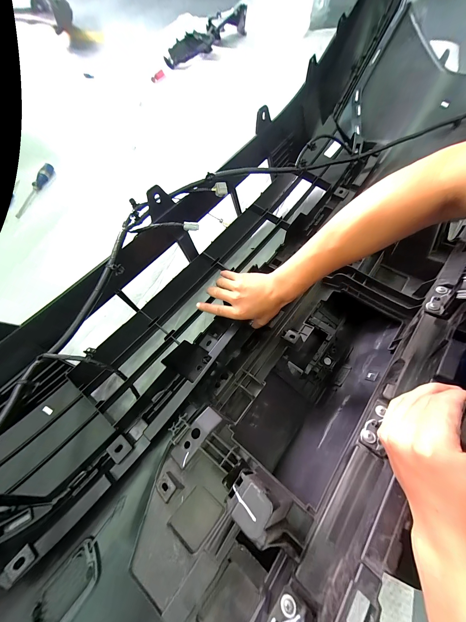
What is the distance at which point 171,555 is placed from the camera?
302 millimetres

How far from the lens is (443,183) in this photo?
242 millimetres

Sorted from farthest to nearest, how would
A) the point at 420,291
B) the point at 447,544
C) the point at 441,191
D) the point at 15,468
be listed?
the point at 420,291
the point at 15,468
the point at 441,191
the point at 447,544

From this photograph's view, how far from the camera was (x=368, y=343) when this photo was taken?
1.629 feet

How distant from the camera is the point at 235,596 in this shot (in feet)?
0.938

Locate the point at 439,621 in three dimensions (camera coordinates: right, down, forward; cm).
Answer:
(14.9, 22.4, 16.6)

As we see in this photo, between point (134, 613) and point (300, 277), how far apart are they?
0.512 meters

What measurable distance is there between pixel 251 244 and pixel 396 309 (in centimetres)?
37.7

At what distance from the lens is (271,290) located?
15.42 inches

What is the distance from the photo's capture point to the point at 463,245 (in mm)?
412

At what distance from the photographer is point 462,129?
23.62 inches

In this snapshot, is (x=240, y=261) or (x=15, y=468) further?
(x=240, y=261)

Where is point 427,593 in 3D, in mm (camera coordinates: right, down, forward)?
(148, 215, 176)

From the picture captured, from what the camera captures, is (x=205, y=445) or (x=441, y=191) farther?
(x=205, y=445)

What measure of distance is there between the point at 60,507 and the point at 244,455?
266 mm

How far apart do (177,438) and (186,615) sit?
185mm

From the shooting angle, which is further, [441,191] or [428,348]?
[428,348]

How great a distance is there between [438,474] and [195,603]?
1.057ft

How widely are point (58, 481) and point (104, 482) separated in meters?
0.063

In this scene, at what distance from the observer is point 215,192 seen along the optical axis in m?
0.517

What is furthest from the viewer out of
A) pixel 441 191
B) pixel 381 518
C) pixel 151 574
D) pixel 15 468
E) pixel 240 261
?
pixel 240 261

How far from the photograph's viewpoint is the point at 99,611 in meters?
0.304

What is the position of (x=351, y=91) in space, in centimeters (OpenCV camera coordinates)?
(36.9, -68.5, 72.1)
